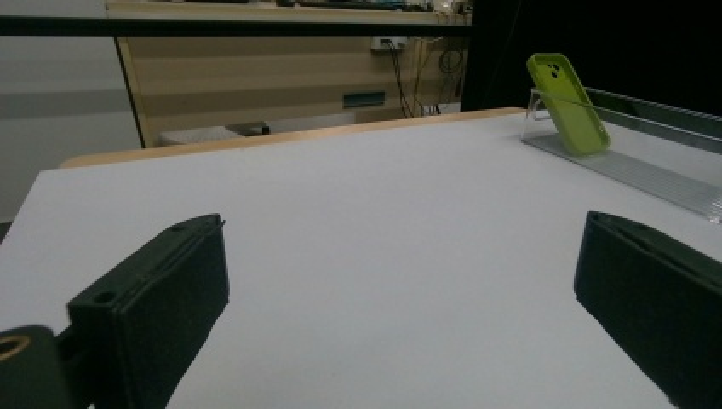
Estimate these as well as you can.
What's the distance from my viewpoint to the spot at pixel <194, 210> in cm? Approx. 32.3 cm
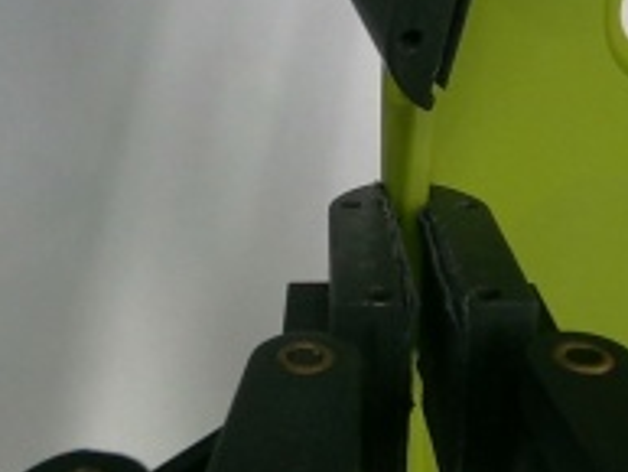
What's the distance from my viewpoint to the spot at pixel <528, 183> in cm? Approx. 9.8 cm
